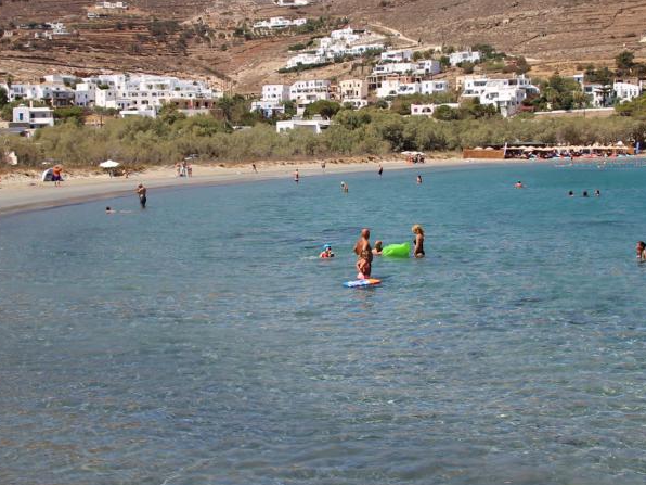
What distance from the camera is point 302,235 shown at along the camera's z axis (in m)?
34.2

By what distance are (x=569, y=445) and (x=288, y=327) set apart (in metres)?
8.10

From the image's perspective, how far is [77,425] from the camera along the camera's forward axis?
12.1 meters

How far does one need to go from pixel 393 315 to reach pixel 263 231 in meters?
17.3

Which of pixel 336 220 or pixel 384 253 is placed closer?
pixel 384 253

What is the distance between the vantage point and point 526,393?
1319 cm

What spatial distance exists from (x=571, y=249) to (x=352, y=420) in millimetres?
19299

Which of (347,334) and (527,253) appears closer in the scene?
(347,334)

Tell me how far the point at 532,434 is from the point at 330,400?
291 centimetres

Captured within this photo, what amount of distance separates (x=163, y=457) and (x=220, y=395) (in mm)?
2640

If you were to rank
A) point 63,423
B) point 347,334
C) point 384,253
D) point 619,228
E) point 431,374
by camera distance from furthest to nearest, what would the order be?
point 619,228, point 384,253, point 347,334, point 431,374, point 63,423

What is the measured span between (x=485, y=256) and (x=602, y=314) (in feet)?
31.3

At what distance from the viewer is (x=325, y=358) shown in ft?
51.1

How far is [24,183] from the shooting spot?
199 feet

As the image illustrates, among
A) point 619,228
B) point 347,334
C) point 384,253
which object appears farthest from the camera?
point 619,228

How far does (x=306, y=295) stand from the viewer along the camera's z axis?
2179cm

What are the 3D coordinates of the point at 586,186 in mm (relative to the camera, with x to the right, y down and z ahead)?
(16573, -3529, 61122)

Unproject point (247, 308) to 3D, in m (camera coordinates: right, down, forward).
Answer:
(-1.52, 1.35, 20.16)

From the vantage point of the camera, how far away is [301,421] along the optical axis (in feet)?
40.0

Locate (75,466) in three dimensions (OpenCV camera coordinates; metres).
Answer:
(-2.62, 2.37, 10.63)

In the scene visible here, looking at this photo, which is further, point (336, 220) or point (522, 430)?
point (336, 220)

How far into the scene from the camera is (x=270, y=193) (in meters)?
57.7

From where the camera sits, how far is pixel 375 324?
18.3 m
